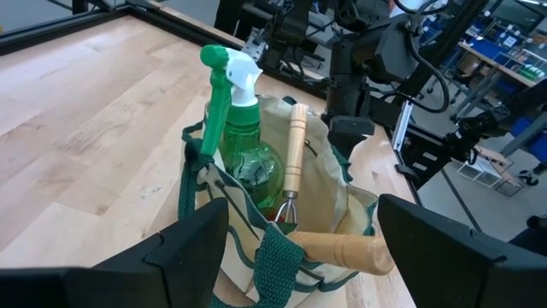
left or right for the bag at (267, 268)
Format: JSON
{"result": "left"}

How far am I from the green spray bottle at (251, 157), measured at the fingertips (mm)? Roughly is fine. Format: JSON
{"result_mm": 142}

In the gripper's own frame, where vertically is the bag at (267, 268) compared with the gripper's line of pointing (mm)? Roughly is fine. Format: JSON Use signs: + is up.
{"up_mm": -52}

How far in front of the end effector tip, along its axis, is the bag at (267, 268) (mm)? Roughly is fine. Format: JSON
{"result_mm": 23}

